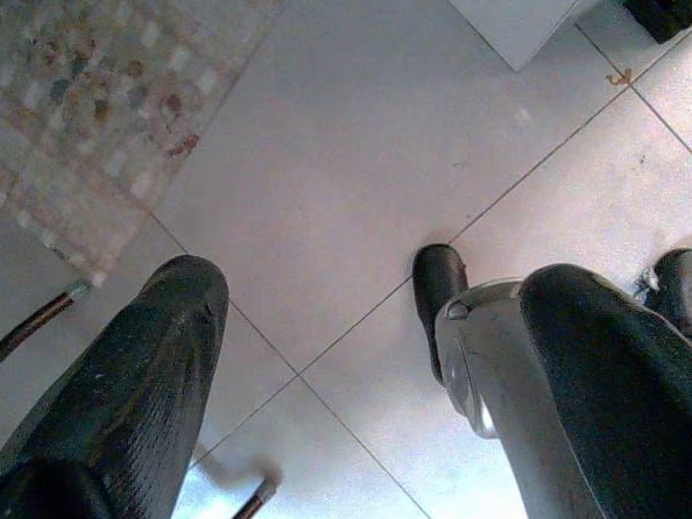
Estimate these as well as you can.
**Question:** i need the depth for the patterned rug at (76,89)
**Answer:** Roughly 677 millimeters from the viewpoint.

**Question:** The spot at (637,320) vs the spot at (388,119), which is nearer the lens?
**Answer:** The spot at (637,320) is nearer.

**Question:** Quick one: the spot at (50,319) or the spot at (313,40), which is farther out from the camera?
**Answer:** The spot at (50,319) is deeper.

